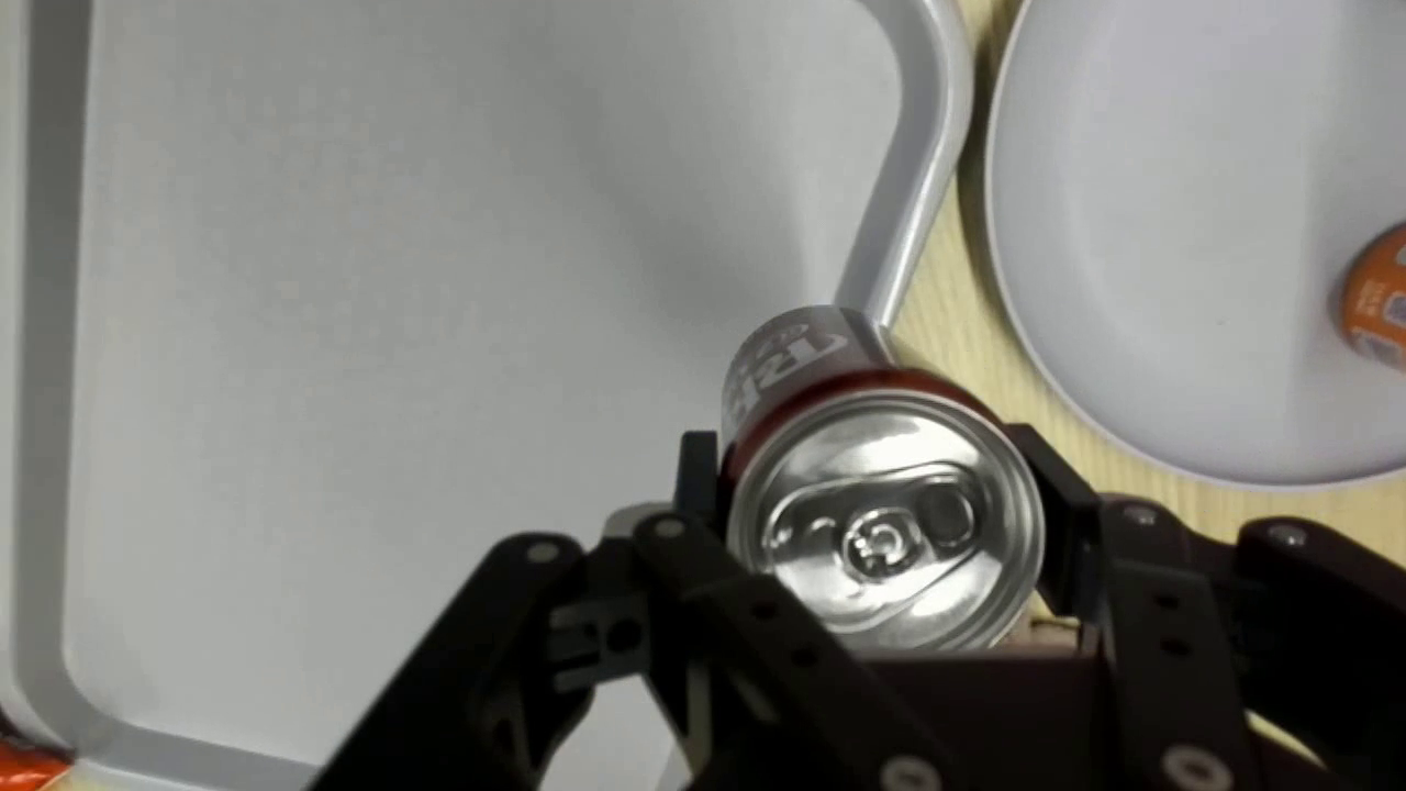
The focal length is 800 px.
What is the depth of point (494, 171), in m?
0.28
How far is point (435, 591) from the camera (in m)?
0.34
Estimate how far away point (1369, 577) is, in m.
0.11
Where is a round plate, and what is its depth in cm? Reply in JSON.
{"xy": [1198, 141], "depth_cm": 28.3}
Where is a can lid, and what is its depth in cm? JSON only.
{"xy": [885, 501], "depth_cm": 14.0}
